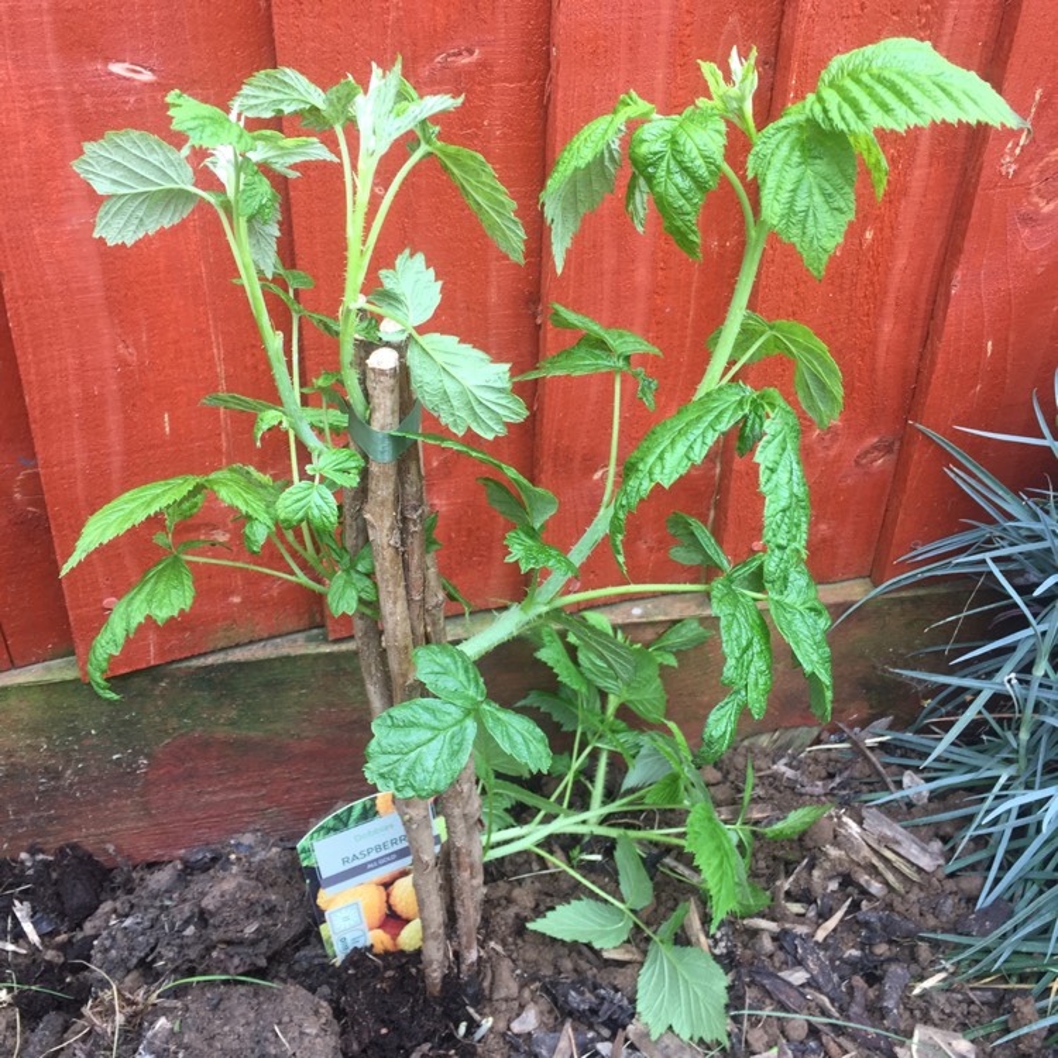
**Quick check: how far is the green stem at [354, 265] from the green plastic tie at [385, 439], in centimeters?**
12.6 cm

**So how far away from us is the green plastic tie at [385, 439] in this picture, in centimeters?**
106.2 cm

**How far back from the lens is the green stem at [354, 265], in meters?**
0.985 m

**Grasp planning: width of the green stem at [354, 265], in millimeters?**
12 mm

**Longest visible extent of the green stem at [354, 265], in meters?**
0.168 m

